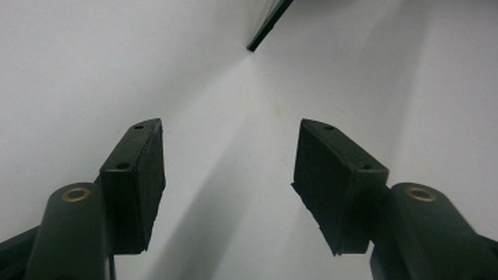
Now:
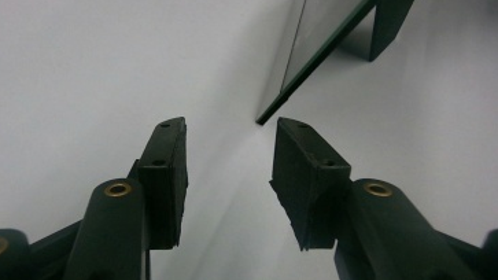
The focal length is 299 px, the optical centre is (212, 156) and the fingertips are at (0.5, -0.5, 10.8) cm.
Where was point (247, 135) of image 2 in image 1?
[237, 57]
